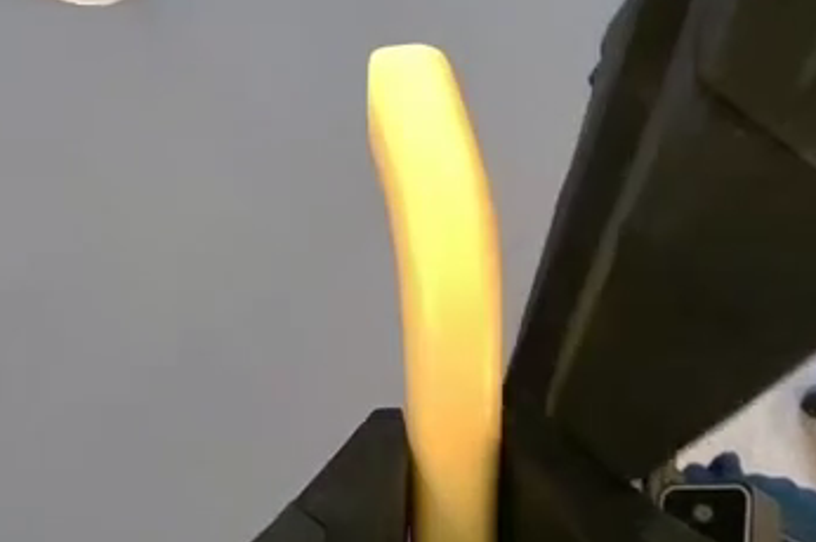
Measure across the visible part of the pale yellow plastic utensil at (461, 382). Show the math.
Real size: about 1.1 cm
Endpoints: (406, 387), (501, 379)
Apparent size = sqrt((501 - 406)^2 + (387 - 379)^2) = 95 px
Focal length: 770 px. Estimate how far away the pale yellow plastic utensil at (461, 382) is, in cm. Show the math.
Distance from the camera = focal length * real size / apparent size = 770 * 1.1 / 95 = 8.9 cm
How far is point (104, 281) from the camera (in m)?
0.248
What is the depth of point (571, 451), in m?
0.090
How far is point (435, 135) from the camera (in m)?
0.086
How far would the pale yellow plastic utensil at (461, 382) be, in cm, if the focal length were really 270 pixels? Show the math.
Distance from the camera = focal length * real size / apparent size = 270 * 1.1 / 95 = 3.1 cm
